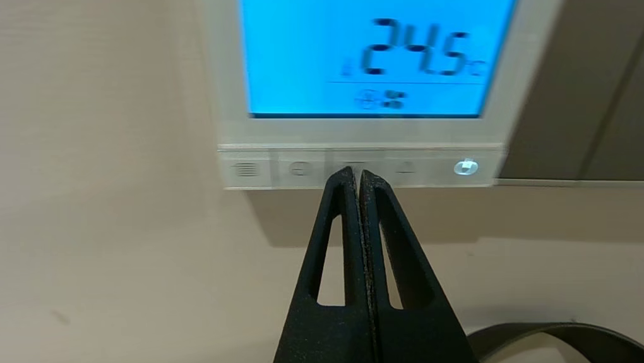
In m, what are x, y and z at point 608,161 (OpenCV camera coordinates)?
(0.090, -0.006, 0.127)

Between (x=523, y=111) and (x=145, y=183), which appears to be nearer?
(x=523, y=111)

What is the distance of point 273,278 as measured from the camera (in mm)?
179

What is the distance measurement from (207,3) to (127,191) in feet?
0.27

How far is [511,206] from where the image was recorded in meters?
0.16

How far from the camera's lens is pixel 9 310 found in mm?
184

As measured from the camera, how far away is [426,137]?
11.8cm

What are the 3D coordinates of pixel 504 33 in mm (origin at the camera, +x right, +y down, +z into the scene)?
(45, -36, 101)

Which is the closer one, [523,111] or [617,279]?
[523,111]

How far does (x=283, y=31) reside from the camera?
0.10 metres

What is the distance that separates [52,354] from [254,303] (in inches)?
4.48

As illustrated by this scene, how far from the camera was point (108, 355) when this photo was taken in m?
0.21

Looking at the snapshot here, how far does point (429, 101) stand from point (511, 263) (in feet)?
0.35

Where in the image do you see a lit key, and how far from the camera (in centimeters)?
(465, 166), 12.4 centimeters

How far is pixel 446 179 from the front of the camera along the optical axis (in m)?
0.13

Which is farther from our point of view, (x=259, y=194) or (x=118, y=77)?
(x=259, y=194)

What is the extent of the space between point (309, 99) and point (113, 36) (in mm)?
57

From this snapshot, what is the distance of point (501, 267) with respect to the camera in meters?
0.18
